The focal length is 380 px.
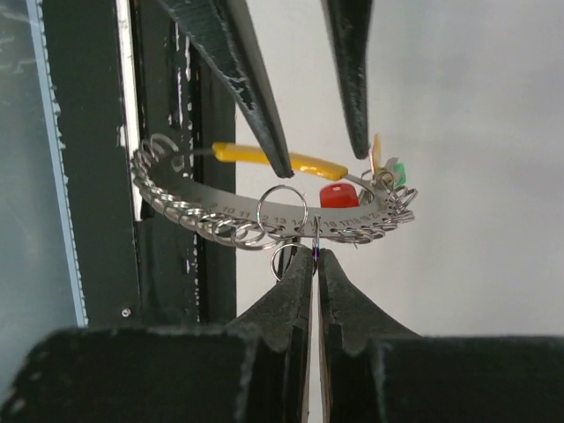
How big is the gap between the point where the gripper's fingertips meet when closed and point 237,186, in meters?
0.252

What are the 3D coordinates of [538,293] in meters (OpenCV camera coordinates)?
(0.317, 0.101, 0.437)

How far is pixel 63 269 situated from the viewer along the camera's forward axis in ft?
1.345

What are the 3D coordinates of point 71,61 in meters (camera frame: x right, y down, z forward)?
(-0.181, -0.131, 0.346)

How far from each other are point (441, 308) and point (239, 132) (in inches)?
12.24

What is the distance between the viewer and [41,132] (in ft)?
1.201

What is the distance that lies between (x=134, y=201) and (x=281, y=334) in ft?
1.152

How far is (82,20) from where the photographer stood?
336 millimetres

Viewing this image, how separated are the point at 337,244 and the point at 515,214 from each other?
0.206 m

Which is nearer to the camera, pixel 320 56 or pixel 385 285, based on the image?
pixel 320 56

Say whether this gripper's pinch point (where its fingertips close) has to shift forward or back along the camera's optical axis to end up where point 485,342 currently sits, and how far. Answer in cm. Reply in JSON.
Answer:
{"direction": "back", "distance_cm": 11.7}

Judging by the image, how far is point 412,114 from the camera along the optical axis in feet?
1.208

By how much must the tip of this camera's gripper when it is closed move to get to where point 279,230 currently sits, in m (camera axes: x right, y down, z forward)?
(-0.014, -0.009, 0.018)

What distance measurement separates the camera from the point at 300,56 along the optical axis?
1.151ft

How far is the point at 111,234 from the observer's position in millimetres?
397

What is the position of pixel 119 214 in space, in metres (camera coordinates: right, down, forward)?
(-0.159, 0.003, 0.391)

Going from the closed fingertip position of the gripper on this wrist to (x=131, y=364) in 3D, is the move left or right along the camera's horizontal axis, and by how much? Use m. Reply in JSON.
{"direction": "left", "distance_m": 0.026}

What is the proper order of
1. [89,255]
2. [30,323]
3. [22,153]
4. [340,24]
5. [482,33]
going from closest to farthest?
[340,24], [482,33], [22,153], [89,255], [30,323]

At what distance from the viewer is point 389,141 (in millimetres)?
377

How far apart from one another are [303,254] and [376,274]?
31.6 centimetres

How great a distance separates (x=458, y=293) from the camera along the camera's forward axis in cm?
43.5

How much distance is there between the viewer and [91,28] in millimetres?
338

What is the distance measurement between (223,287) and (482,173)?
0.311m

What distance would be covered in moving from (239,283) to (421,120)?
25.9 centimetres

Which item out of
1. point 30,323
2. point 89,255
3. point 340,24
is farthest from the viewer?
point 30,323

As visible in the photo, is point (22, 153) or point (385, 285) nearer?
point (22, 153)
